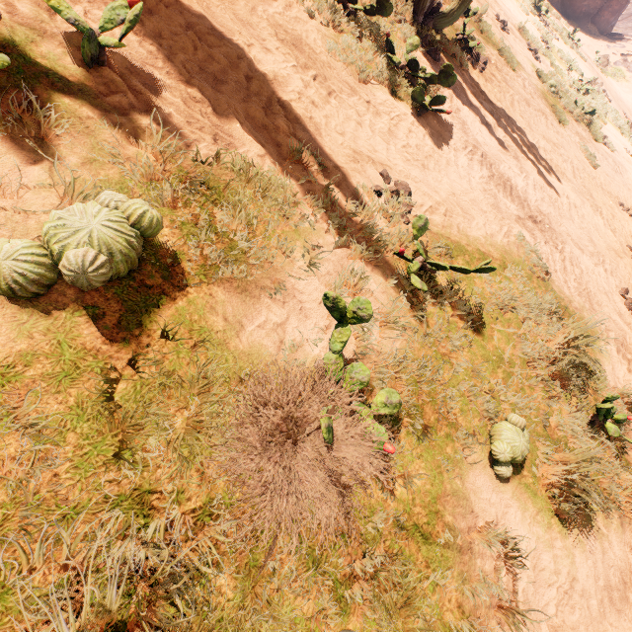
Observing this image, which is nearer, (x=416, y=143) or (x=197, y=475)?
(x=197, y=475)

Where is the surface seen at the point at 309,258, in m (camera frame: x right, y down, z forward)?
(-0.05, -0.41, 2.26)

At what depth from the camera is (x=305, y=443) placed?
1535 millimetres

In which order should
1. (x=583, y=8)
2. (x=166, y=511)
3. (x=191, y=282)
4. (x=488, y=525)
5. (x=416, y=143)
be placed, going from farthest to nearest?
(x=583, y=8) → (x=416, y=143) → (x=488, y=525) → (x=191, y=282) → (x=166, y=511)

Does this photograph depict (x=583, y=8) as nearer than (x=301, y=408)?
No

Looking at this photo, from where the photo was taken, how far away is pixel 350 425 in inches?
64.9

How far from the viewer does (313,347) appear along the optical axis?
200 cm

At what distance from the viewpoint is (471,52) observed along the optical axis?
652cm

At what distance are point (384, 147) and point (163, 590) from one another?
12.6 ft

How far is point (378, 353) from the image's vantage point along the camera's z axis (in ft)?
7.34

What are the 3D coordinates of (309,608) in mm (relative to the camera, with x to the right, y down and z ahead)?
(-29, 1346, 1452)

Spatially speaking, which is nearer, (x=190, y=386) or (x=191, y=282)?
(x=190, y=386)

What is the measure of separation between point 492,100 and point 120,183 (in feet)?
23.2

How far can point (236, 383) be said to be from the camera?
5.33ft

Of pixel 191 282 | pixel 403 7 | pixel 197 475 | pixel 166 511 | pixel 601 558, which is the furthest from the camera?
pixel 403 7

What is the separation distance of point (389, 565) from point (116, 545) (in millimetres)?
1324

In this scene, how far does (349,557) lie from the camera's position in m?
1.62

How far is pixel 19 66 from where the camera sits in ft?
5.50

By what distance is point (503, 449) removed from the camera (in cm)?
221

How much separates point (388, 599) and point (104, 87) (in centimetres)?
328

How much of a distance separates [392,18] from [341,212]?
477cm

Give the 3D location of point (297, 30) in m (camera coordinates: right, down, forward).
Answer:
(-0.20, -3.18, 3.52)

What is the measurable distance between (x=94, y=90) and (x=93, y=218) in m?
1.15
